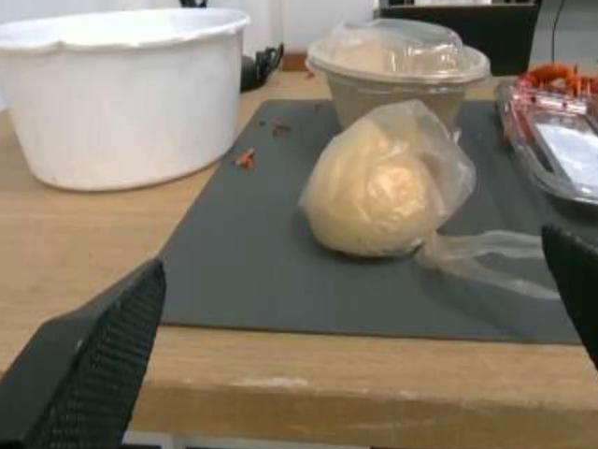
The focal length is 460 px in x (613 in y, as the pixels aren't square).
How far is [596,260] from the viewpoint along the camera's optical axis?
0.09 metres

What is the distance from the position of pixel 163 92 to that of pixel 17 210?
0.13 metres

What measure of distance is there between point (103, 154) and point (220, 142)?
10.2 centimetres

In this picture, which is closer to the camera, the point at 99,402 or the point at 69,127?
the point at 99,402

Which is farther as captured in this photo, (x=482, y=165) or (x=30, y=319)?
(x=482, y=165)

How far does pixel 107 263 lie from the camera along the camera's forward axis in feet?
0.95

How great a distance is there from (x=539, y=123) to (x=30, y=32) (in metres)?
0.47

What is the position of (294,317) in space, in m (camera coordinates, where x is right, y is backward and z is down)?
(-0.002, -0.232, 0.035)

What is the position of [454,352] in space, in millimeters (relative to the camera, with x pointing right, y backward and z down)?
(71, -206, 44)

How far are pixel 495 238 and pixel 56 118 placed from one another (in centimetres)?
31.7

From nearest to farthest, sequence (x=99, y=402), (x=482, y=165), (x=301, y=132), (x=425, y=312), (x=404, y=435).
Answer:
(x=99, y=402) < (x=404, y=435) < (x=425, y=312) < (x=482, y=165) < (x=301, y=132)

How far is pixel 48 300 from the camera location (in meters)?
0.26

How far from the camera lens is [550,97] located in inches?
16.46

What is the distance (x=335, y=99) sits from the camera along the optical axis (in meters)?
0.40

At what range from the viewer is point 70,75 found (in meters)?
0.33

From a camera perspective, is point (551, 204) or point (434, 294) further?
point (551, 204)

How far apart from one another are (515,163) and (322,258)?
19.6cm

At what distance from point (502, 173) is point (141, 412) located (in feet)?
0.94

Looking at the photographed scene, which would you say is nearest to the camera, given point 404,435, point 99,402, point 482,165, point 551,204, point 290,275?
point 99,402

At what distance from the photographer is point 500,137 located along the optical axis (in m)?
0.42

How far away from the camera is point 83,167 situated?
0.36 m

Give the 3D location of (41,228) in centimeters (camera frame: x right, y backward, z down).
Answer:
(-18.6, -33.2, 0.2)

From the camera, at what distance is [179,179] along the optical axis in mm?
393
